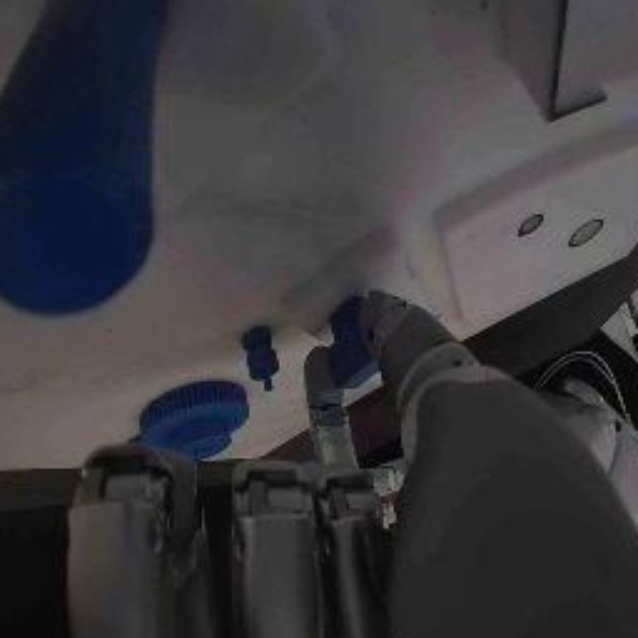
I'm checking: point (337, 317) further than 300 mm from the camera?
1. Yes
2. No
2.
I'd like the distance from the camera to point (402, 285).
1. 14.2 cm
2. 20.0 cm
1.
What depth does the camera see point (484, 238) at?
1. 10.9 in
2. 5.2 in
2.
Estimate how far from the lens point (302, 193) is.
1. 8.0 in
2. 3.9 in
2.
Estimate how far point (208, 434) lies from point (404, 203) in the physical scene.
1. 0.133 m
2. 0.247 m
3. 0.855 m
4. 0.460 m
1.
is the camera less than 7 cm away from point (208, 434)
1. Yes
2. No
2.
